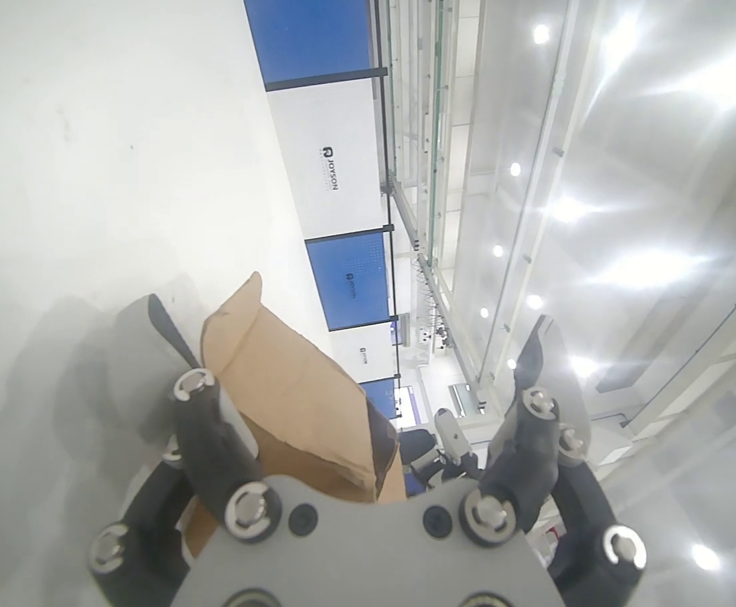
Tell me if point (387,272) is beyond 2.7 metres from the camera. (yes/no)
Yes
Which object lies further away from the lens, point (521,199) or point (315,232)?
point (521,199)
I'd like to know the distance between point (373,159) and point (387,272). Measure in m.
1.28
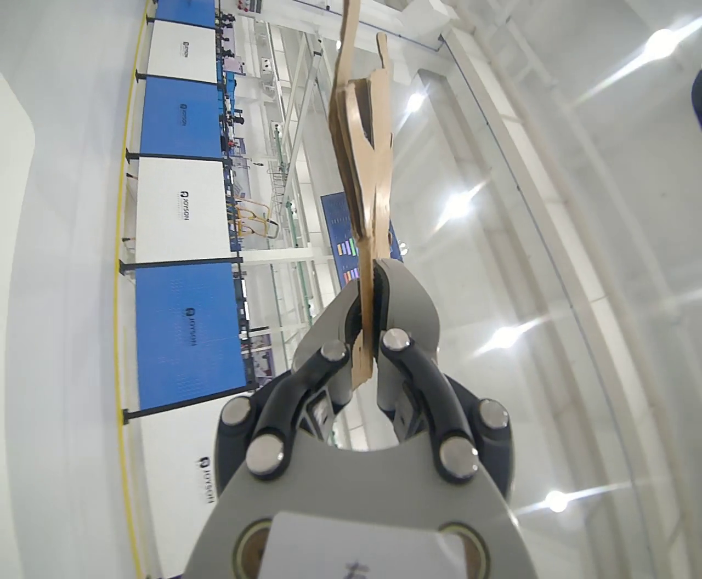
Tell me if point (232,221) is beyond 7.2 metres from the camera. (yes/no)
No
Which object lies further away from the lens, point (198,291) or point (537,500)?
point (537,500)
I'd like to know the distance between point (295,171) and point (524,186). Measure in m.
3.68
